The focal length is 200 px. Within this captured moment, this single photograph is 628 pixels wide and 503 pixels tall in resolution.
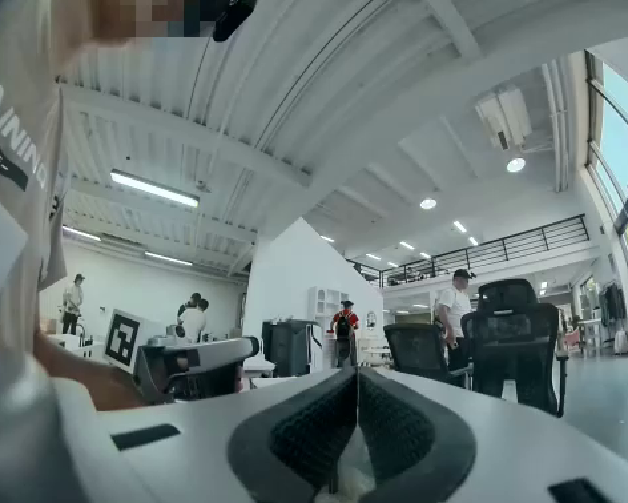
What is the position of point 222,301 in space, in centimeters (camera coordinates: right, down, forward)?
(-240.9, 125.5, 511.9)

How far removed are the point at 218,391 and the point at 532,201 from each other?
24.286ft

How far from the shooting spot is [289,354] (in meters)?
2.58

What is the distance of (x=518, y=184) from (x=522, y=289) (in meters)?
6.37

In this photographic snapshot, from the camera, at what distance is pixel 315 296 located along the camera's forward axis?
4381 mm

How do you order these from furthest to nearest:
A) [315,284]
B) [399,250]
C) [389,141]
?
[399,250] > [315,284] > [389,141]

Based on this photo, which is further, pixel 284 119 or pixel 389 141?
pixel 284 119

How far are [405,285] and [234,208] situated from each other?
5909mm

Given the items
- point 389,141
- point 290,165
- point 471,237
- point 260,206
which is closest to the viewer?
point 389,141

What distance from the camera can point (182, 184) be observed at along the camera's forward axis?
259.4 cm

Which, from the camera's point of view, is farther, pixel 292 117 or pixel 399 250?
pixel 399 250

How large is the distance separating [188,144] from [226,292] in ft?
13.88

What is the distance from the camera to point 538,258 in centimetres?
329.7

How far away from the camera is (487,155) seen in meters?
4.13

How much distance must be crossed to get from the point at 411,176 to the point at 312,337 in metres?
5.59

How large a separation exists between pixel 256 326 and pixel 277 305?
0.92m

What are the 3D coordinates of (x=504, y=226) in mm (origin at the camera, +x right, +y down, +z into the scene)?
(5687, -893, 4401)

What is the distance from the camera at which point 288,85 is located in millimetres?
1370

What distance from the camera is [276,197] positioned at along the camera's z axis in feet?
9.05

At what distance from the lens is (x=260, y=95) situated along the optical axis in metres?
1.47

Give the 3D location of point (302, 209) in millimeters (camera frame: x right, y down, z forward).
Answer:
(-147, -522, 2532)

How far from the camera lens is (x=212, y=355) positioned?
0.21 meters
